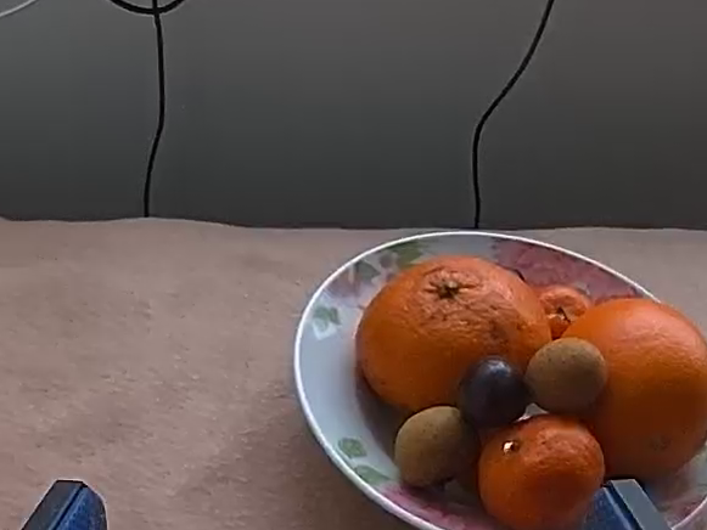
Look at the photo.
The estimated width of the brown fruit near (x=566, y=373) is 3 centimetres.
